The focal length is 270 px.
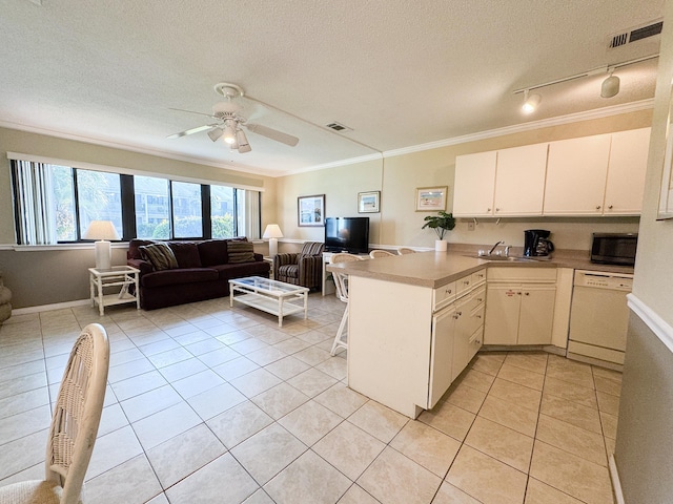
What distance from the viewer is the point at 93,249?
4082mm

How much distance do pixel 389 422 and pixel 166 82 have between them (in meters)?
3.24

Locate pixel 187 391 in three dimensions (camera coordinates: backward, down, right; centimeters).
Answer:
(-198, 103, -110)

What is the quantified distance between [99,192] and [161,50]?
3284mm

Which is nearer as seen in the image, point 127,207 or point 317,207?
point 127,207

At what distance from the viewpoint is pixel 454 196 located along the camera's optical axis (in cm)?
338

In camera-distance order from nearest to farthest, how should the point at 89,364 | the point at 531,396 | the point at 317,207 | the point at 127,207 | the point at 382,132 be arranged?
the point at 89,364
the point at 531,396
the point at 382,132
the point at 127,207
the point at 317,207

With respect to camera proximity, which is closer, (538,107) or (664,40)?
(664,40)

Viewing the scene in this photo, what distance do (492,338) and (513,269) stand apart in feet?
2.34

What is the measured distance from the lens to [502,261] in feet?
8.61

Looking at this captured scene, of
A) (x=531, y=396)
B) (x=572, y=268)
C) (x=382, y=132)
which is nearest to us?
(x=531, y=396)

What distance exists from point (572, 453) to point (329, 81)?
3.06 metres

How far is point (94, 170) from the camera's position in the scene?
404 cm

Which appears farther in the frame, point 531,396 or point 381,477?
point 531,396

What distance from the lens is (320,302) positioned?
435 centimetres

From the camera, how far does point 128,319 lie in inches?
134

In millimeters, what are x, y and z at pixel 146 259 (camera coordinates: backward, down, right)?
(-4020, 118, -2845)

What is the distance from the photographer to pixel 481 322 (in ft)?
8.26

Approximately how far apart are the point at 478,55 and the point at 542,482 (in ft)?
8.62

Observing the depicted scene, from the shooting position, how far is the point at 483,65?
2057 mm

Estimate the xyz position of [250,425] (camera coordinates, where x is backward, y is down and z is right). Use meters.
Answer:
(-1.64, 1.07, -0.53)

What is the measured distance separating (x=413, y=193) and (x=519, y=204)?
1.49 meters

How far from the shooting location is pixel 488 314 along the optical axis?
2637 millimetres
